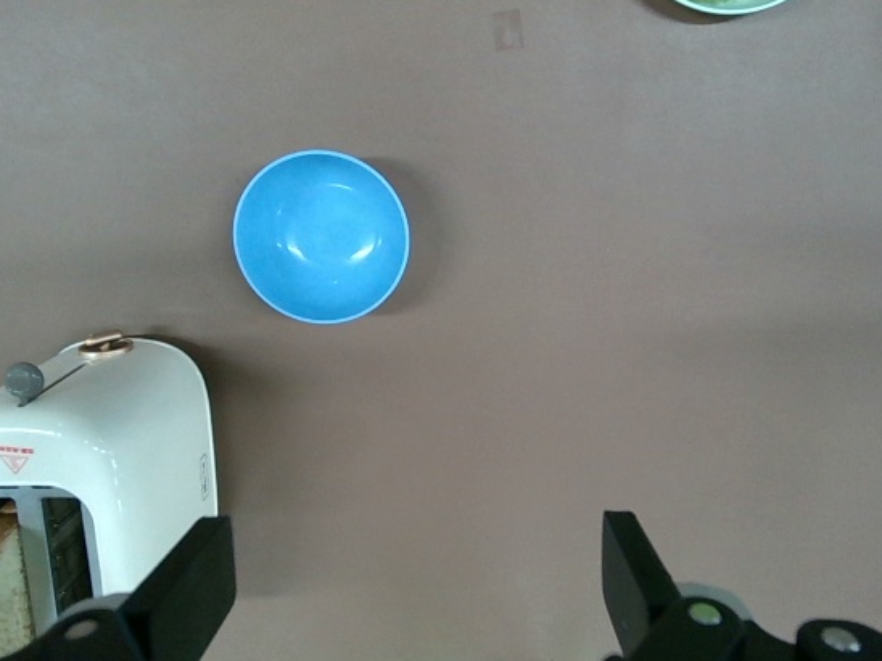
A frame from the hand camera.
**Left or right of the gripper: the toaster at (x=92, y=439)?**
left

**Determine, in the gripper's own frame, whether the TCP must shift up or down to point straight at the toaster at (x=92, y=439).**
down

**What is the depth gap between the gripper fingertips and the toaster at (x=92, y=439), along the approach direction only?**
0.235 m

